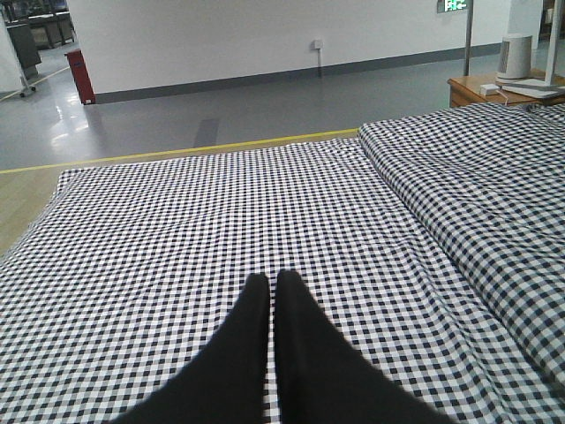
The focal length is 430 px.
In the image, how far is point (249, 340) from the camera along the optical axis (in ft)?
0.271

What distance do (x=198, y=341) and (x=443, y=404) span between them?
0.378 metres

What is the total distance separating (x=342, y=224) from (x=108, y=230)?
587 mm

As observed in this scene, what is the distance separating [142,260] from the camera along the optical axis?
3.177 ft

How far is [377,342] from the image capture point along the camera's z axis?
681 millimetres

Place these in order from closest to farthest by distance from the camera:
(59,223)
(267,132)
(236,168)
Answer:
1. (59,223)
2. (236,168)
3. (267,132)

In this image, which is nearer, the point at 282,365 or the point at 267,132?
the point at 282,365

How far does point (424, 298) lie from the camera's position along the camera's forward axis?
0.750m

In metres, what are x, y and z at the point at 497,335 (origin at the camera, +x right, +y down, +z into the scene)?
(0.339, 0.213, 0.665)

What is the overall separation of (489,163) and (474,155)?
63mm

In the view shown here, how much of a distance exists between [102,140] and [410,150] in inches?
119.91

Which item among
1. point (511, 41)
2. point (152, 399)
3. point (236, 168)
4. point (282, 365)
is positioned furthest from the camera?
point (511, 41)

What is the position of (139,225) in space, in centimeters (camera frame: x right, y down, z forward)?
(-33.6, 8.2, 111.4)

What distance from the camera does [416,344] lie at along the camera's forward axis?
66.9 cm

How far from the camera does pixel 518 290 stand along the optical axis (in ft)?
2.158

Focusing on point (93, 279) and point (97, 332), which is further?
point (93, 279)

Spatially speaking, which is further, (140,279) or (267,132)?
(267,132)

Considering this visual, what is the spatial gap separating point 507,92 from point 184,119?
8.896 feet

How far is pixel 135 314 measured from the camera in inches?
31.72

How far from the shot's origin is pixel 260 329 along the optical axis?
0.087 meters

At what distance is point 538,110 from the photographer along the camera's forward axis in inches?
49.95

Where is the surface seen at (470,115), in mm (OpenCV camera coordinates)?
(587, -232, 1301)

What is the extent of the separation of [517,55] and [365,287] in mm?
1491
